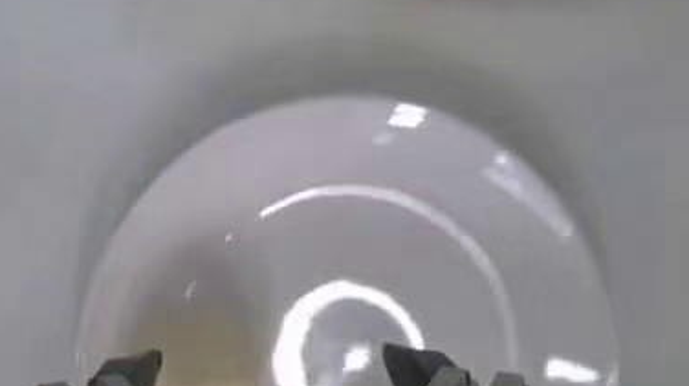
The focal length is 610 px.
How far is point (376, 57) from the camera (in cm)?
38.1
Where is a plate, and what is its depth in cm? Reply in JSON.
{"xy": [350, 227], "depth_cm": 37.0}
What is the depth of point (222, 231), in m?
0.36
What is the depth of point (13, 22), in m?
0.37
